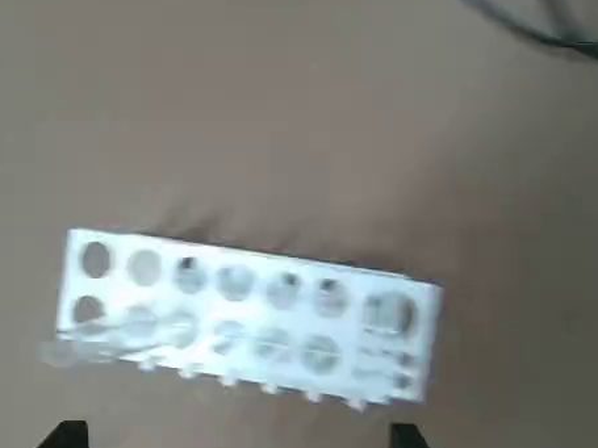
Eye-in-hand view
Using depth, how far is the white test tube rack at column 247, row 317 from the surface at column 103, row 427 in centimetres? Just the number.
19.8
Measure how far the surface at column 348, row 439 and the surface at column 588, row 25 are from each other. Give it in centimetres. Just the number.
36.6
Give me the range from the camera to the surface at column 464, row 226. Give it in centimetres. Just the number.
40.1
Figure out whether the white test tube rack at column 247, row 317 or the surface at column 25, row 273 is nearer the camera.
white test tube rack at column 247, row 317
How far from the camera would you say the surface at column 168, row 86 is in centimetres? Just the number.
41.6
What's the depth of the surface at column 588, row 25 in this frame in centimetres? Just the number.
40.8
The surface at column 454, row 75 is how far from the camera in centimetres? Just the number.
40.9
